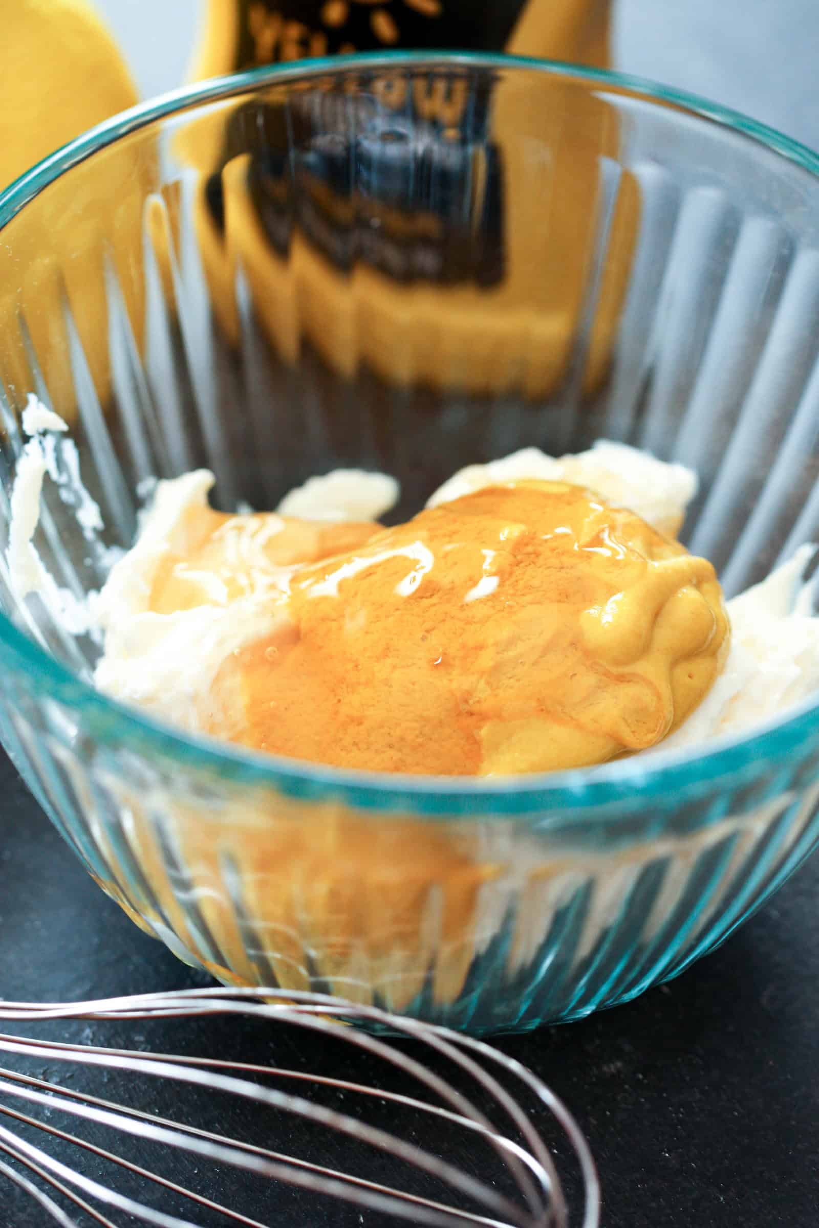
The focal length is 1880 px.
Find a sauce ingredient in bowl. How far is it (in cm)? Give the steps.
Position in the image: (484, 642)
Opposite edges: (214, 686), (719, 603)
Apparent size = √((719 - 214)² + (686 - 603)²) = 512 px
True size ≈ 8.6 cm
Depth = focal length · true size / apparent size = 1880 · 8.6 / 512 = 31.6 cm
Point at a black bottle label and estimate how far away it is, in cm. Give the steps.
Position in the image: (380, 178)
Opposite edges: (225, 149), (502, 200)
Apparent size = √((502 - 225)² + (200 - 149)²) = 282 px
True size ≈ 5.7 cm
Depth = focal length · true size / apparent size = 1880 · 5.7 / 282 = 38.0 cm
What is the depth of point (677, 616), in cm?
31.5
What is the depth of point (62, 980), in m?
0.328
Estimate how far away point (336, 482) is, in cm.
39.7
